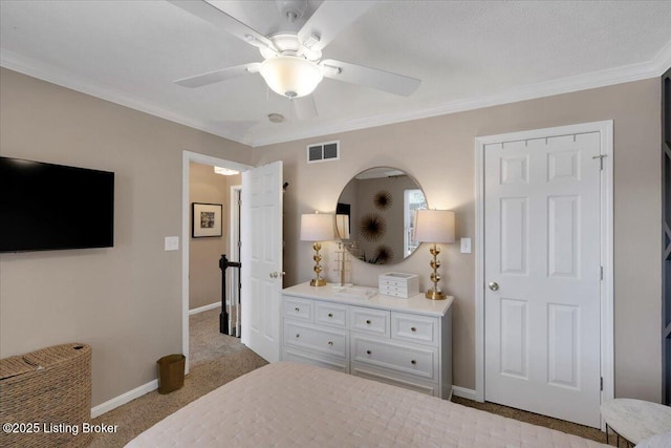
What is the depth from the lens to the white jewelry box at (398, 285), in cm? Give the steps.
Edge pixels: (378, 284), (419, 286)
Real size across the view ≈ 35.1 cm
Size in the image = sqrt((419 - 378)^2 + (286 - 284)^2) = 41 px
Focal length ≈ 310 px
Depth = focal length * real size / size in the image = 310 * 35.1 / 41 = 265.4 cm
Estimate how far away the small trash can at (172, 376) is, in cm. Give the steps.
Edge pixels: (171, 354), (171, 392)
Real size across the view ≈ 33.6 cm
Size in the image = 392 - 354 = 38 px
Depth = focal length * real size / size in the image = 310 * 33.6 / 38 = 274.1 cm
